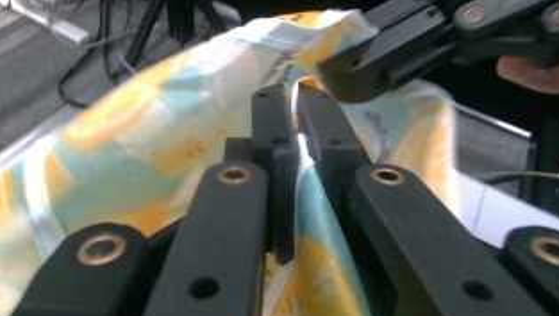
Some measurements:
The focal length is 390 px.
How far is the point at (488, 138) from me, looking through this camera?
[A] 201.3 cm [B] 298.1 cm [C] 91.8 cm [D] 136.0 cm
[D] 136.0 cm

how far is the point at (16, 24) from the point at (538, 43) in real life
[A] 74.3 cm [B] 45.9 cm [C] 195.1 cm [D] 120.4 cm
[C] 195.1 cm

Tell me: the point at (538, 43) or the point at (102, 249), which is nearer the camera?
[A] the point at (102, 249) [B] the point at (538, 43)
[A] the point at (102, 249)

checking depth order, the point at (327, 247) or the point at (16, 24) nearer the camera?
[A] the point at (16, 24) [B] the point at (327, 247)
[B] the point at (327, 247)

